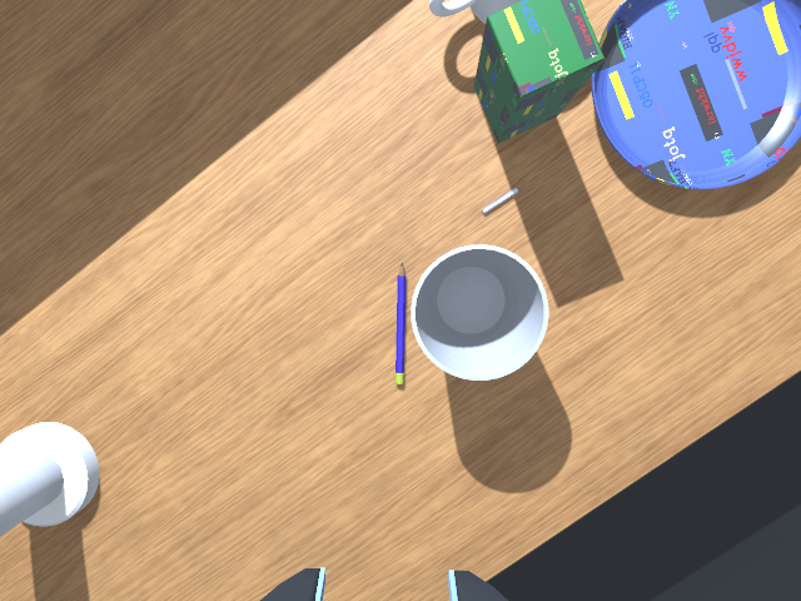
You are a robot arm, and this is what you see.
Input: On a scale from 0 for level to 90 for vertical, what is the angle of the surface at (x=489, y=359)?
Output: 83 degrees
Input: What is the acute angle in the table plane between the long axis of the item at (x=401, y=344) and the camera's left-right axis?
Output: 89 degrees
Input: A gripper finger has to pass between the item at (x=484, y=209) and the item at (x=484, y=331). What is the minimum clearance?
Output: 41 mm
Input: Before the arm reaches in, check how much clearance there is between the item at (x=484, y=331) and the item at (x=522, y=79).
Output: 86 mm
